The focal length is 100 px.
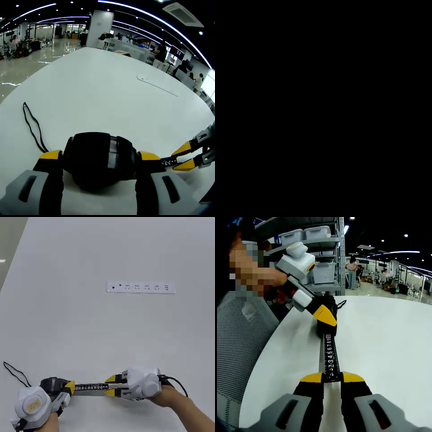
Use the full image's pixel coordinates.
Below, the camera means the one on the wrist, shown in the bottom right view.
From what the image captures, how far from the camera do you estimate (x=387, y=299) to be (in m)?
0.461

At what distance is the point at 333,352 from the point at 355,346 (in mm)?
74

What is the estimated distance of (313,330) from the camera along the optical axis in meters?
0.261

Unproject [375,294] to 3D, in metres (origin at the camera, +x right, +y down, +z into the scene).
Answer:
(1.933, -1.194, 3.146)

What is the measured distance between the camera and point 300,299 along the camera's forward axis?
17.4 centimetres

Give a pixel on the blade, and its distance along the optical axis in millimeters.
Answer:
(328, 352), 149 millimeters

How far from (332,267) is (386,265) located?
602.0 cm

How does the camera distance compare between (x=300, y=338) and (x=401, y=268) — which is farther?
(x=401, y=268)

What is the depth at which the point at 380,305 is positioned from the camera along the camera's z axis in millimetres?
381

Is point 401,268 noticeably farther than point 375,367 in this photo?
Yes

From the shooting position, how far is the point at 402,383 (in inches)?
3.86

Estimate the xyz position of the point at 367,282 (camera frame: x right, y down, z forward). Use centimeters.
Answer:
(257.3, -259.7, 494.2)

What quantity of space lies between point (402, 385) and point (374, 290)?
4499mm

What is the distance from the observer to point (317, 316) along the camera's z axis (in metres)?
0.192

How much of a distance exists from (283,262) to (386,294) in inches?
167.74

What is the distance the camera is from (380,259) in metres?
4.287

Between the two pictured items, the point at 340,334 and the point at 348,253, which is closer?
the point at 340,334

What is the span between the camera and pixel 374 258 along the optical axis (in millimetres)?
4452
